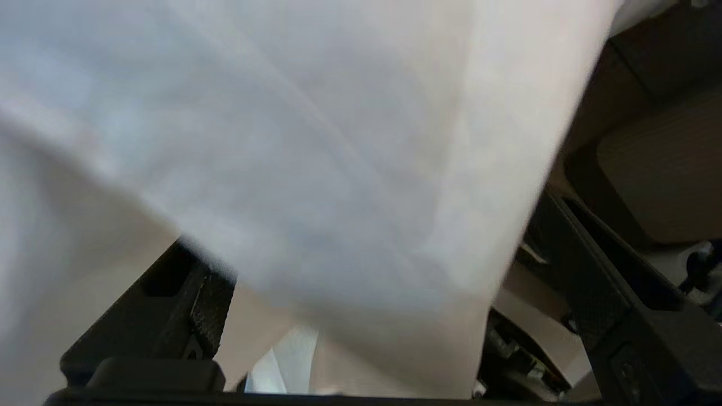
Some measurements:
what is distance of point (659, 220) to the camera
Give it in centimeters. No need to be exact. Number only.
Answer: 65
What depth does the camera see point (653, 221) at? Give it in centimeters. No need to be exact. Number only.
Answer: 66
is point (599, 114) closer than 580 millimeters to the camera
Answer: Nope.
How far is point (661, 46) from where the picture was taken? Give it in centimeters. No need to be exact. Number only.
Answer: 67
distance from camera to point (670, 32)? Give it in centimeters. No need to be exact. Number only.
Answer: 64
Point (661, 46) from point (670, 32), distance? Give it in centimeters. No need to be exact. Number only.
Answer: 3
